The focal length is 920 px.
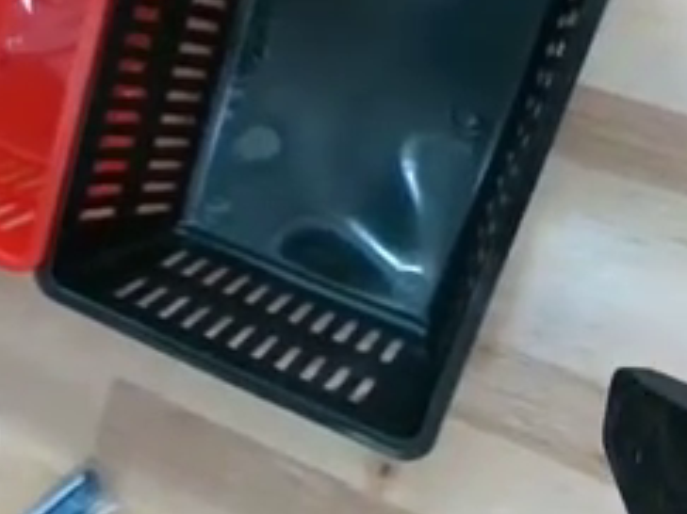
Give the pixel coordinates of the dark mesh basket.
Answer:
(366,74)

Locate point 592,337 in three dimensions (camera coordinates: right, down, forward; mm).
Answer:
(65, 21, 253)

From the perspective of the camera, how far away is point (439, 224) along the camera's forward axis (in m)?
0.26

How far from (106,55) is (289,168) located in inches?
2.61

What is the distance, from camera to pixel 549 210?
0.25 meters

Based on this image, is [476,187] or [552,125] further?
[476,187]

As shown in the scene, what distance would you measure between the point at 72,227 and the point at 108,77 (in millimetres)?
40

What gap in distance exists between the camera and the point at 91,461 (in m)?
0.31

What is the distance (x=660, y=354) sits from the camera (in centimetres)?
24.9

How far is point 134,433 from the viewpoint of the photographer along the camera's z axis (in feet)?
0.98

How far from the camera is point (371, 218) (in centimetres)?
26.4

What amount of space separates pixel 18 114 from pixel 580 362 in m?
0.19

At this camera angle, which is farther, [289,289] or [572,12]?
[289,289]

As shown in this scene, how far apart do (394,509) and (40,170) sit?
0.15 m

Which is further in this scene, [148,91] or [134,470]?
[134,470]

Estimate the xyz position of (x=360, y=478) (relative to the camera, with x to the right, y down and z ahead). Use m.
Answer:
(0.004, 0.067, 0.279)

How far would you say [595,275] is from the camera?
251 mm

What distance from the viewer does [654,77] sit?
24.0 cm
